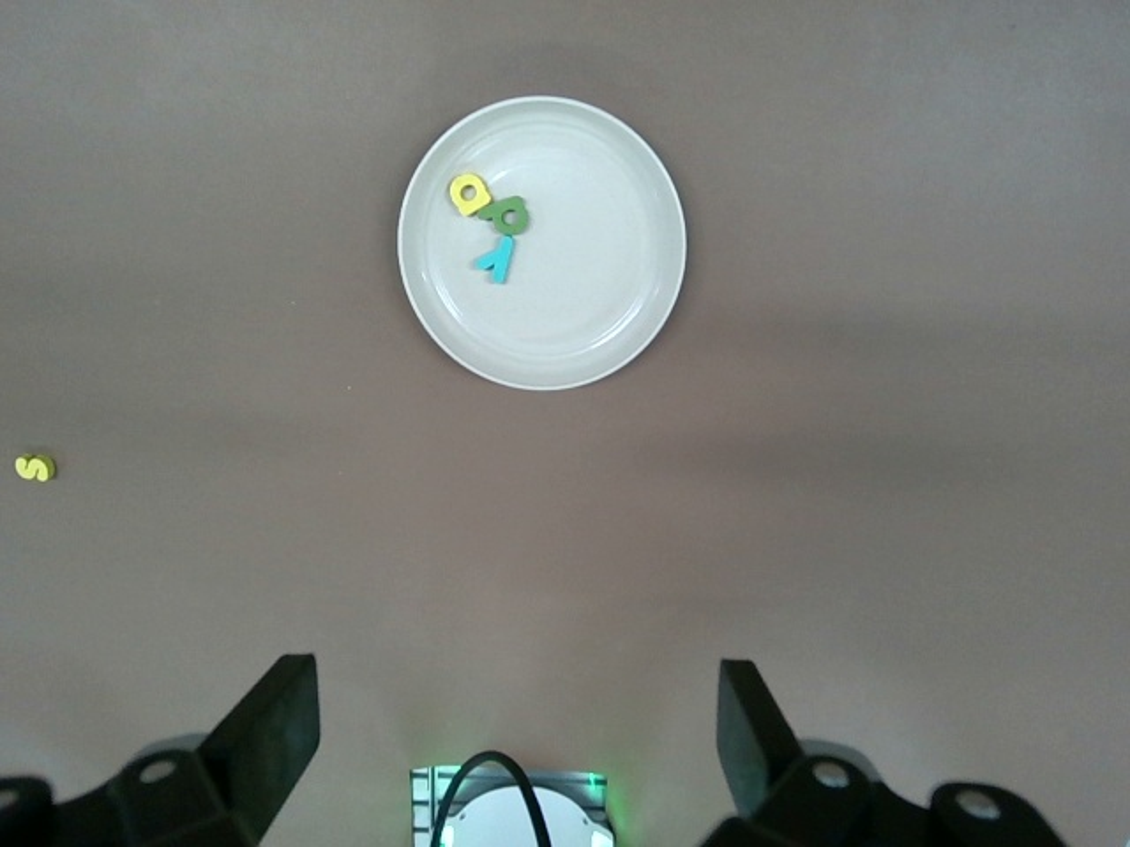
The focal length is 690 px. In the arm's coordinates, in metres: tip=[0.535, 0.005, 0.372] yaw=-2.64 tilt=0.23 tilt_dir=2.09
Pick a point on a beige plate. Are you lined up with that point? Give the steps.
Beige plate: at (601, 300)
Where the gripper would land: (547, 336)
Gap right in the picture ≈ 0.040 m
Gap up in the picture ≈ 0.027 m
Picture right, in the arm's axes = (cos(yaw), sin(yaw)) = (cos(-2.64), sin(-2.64)) = (-0.877, -0.481)
Picture up, in the arm's axes = (-sin(yaw), cos(yaw)) = (0.481, -0.877)
Move = gap right * picture right + gap up * picture up = 0.040 * (-0.877, -0.481) + 0.027 * (0.481, -0.877) = (-0.022, -0.043) m
New position = tip + move = (0.535, 0.005) + (-0.022, -0.043) = (0.513, -0.038) m
Distance to move = sqrt((-0.022)^2 + (-0.043)^2) = 0.048 m
Lined up (within 0.02 m)? 0.048 >= 0.02, so no
